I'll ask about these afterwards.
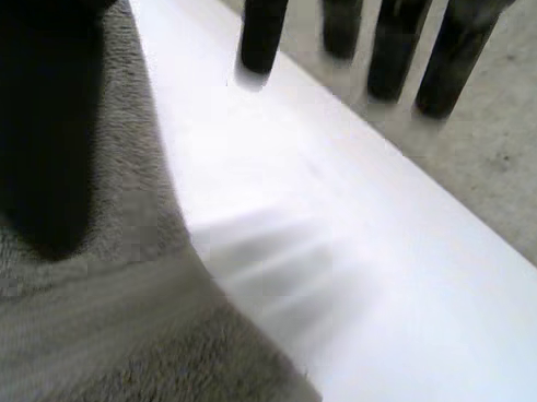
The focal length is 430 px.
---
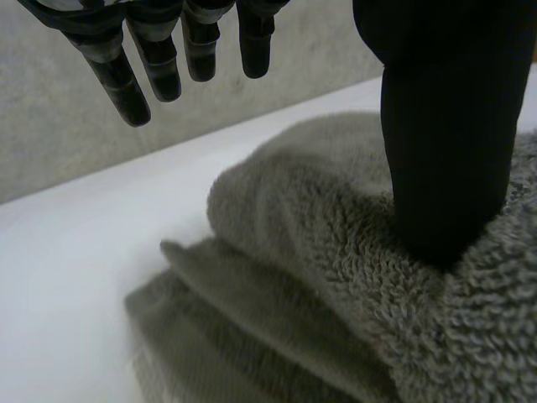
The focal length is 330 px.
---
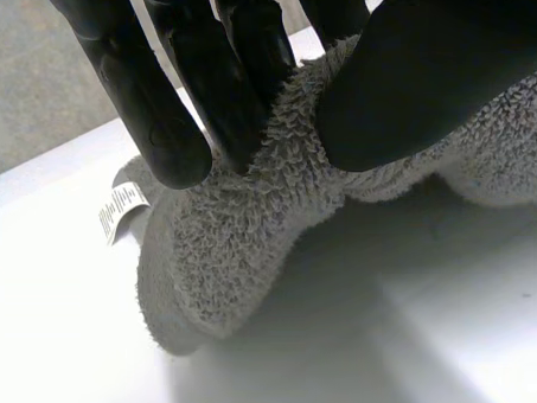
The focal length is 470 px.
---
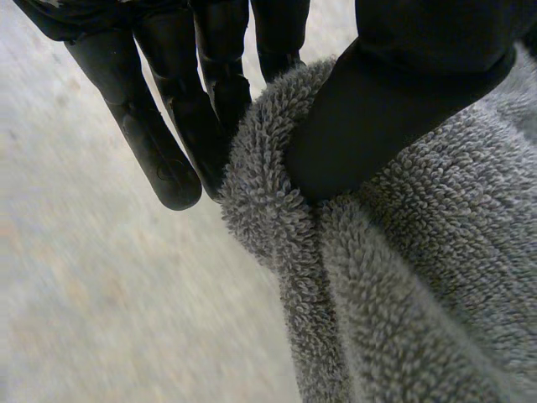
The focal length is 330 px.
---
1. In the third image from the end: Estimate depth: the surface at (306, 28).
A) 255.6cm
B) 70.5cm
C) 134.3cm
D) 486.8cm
B
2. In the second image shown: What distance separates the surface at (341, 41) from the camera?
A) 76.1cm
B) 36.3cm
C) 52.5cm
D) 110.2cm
A
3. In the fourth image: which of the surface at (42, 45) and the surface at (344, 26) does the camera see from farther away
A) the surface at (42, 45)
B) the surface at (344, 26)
B
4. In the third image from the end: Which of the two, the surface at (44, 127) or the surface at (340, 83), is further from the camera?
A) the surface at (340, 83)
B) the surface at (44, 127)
A
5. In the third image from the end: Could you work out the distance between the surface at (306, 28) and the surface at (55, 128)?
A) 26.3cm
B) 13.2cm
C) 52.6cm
C
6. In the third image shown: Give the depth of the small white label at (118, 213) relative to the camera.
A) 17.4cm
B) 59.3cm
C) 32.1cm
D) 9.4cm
C
